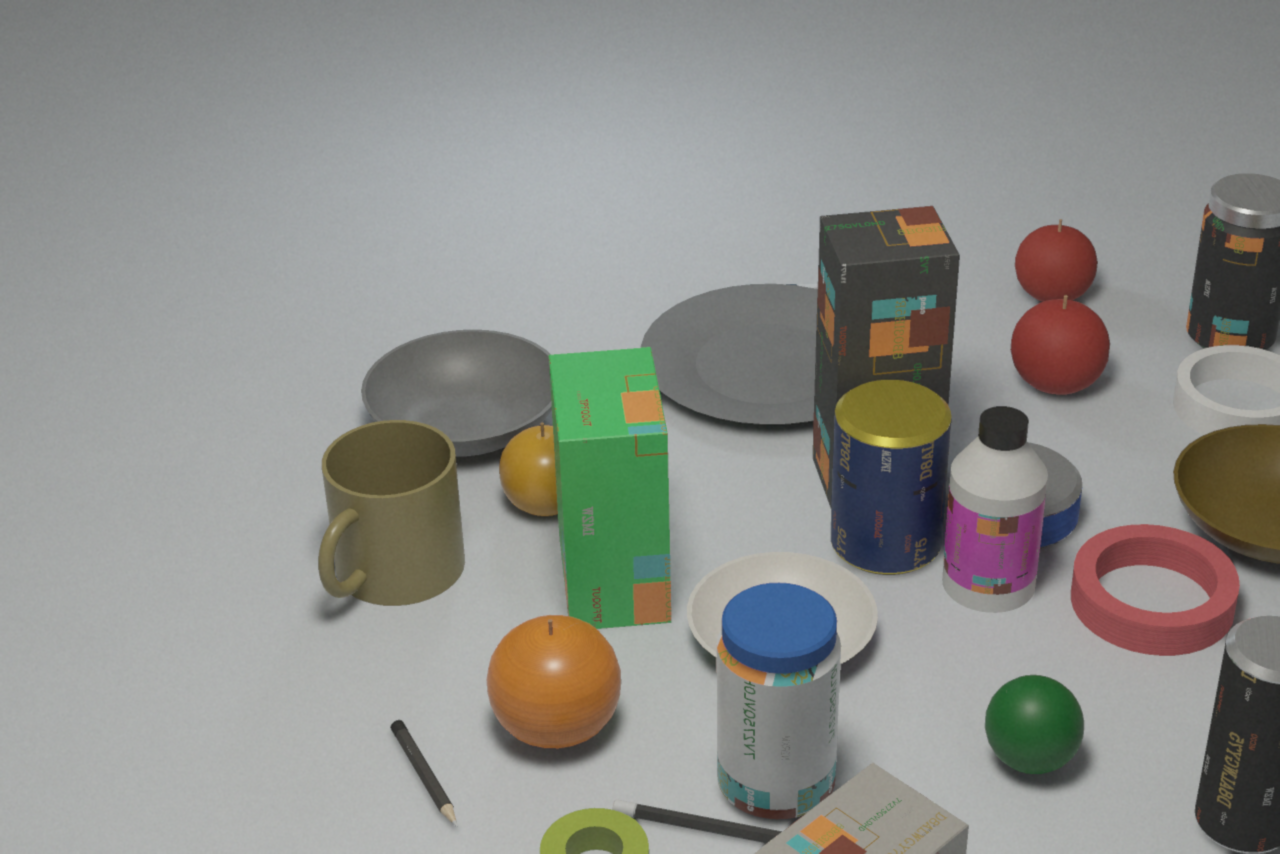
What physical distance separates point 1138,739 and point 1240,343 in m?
0.432

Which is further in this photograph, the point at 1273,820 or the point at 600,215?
the point at 600,215

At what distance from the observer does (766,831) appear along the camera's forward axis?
1.141 metres

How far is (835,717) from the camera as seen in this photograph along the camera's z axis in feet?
3.722

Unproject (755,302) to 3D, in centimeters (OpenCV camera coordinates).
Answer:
(9.1, -9.8, 159.8)

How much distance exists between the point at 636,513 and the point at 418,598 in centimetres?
17.0

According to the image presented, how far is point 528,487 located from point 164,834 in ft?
1.119

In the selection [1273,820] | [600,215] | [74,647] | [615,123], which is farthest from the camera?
[615,123]

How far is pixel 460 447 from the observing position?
1414mm

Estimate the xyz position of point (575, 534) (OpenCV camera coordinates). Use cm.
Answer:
(-4.0, 6.6, 125.3)

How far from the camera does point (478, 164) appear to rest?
5.983 feet

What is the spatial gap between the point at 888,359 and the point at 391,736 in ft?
1.310

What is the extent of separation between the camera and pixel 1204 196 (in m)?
1.744

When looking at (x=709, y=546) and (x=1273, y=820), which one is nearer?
(x=1273, y=820)

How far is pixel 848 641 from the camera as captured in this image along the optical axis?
1.270 metres

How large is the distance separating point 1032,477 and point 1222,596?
0.144m

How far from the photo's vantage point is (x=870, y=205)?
174.5 cm

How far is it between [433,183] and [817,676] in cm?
82.8

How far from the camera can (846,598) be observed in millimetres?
1299

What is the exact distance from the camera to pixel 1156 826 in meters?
1.148

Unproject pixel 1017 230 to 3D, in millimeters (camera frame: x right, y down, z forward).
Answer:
(316, -164, 1704)

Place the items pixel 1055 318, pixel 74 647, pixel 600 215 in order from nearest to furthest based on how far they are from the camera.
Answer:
pixel 74 647 → pixel 1055 318 → pixel 600 215
